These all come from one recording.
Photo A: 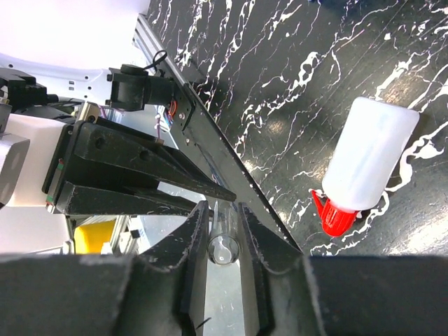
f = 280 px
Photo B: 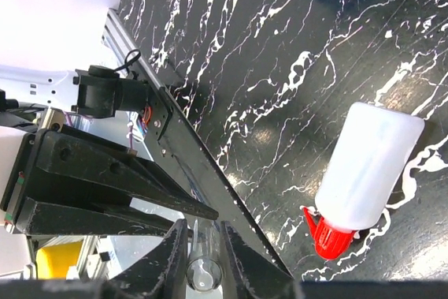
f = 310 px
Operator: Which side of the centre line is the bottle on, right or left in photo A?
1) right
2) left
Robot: 1
